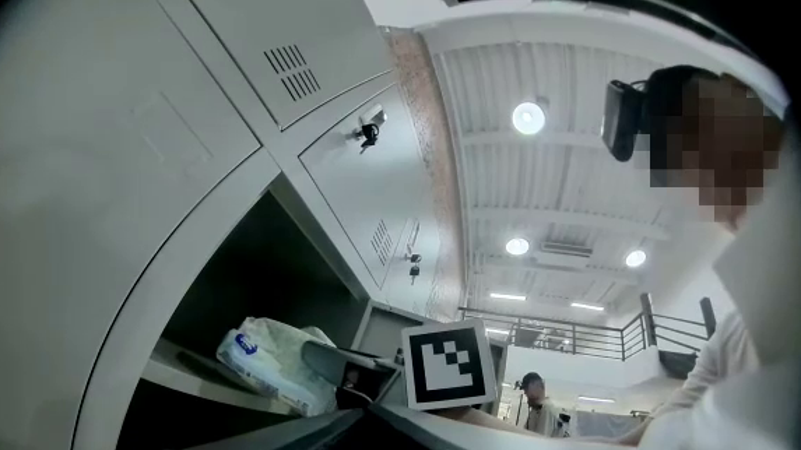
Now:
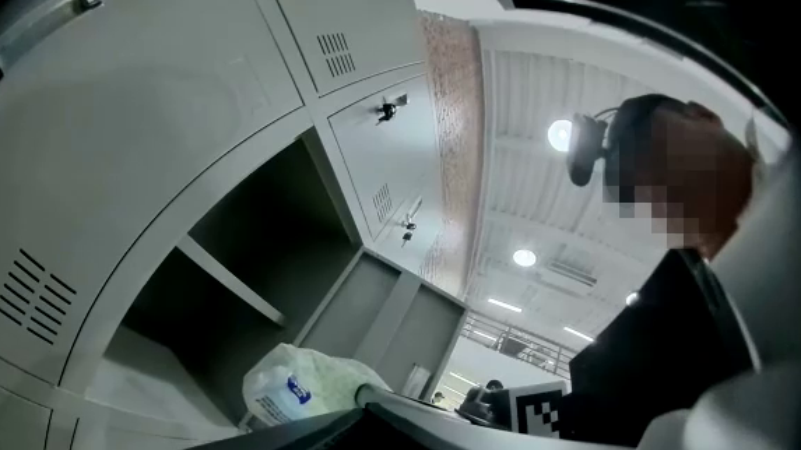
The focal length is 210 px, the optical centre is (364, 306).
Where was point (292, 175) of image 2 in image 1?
[270, 237]
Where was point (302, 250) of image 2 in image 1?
[300, 313]
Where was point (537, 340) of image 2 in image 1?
[548, 324]
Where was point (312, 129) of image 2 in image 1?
[280, 175]
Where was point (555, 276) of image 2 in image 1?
[550, 256]
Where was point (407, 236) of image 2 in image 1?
[414, 271]
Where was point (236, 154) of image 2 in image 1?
[178, 243]
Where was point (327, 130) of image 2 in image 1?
[301, 172]
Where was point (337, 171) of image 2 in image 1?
[324, 222]
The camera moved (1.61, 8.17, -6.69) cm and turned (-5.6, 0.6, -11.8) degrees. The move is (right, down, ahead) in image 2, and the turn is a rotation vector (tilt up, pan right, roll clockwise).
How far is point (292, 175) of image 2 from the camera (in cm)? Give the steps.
In image 1: (270, 237)
Lens distortion: too large to triangulate
Estimated depth: about 34.7 cm
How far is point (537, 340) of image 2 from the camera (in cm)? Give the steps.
In image 1: (548, 324)
Lens distortion: too large to triangulate
Estimated depth: about 448.3 cm
